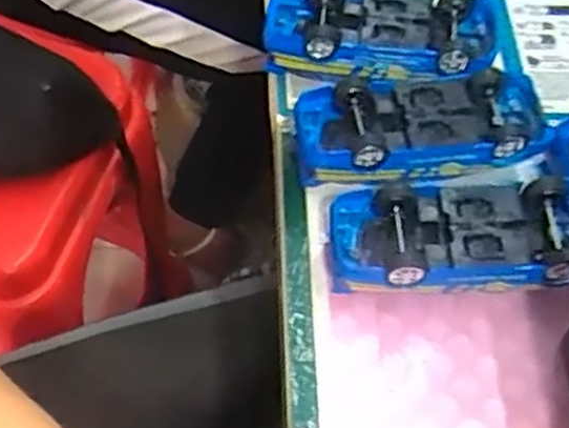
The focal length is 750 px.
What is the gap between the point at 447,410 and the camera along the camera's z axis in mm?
381

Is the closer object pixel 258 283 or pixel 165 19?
pixel 258 283

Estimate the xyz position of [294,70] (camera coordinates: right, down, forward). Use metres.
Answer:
(0.004, -0.085, 0.485)

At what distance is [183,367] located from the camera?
480mm

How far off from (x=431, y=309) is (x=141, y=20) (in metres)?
0.58

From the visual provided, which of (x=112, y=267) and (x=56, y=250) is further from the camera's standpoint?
(x=112, y=267)

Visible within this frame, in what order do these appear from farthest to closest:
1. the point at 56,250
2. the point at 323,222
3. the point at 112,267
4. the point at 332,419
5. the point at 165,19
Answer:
the point at 112,267 > the point at 165,19 > the point at 56,250 > the point at 323,222 > the point at 332,419

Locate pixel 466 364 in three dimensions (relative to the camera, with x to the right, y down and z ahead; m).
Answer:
(0.092, 0.078, 0.399)

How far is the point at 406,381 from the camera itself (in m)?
0.39

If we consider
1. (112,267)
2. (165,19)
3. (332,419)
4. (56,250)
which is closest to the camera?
(332,419)

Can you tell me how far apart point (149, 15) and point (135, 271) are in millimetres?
482

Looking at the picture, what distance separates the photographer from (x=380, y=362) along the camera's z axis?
39.0cm

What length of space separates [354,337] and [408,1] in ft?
0.69

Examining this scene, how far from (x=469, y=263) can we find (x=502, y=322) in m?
0.05

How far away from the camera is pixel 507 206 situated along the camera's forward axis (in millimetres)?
409

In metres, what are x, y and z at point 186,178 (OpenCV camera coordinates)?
(-0.143, -0.050, 1.091)

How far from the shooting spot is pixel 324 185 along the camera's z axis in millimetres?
442

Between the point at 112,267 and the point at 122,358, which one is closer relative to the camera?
the point at 122,358

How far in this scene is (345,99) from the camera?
447 mm

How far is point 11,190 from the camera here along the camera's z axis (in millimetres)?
625

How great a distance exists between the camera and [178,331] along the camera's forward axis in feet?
1.68

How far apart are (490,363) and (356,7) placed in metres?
0.23

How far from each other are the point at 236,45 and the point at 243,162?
0.554ft
